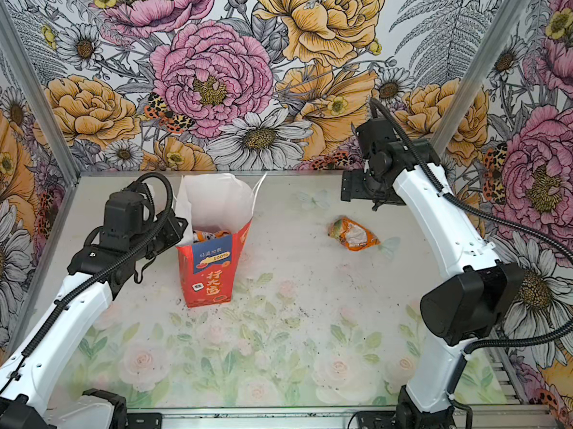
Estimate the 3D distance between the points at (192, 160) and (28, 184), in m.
0.494
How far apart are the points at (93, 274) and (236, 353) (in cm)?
46.3
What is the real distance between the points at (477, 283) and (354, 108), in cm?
72.6
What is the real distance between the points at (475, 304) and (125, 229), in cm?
51.6
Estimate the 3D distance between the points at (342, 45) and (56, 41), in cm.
72.8
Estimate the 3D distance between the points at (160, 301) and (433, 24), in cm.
97.5
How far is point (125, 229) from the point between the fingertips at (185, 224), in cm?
21.7
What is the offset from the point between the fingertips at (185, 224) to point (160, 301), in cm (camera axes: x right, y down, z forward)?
-8.5, 20.7, 14.7
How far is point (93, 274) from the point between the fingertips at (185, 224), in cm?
29.1
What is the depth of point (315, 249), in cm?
104.7
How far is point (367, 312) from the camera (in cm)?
93.5
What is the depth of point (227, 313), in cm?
92.3
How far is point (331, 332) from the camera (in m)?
0.894
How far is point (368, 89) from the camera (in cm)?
104.5
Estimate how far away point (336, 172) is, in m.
1.291
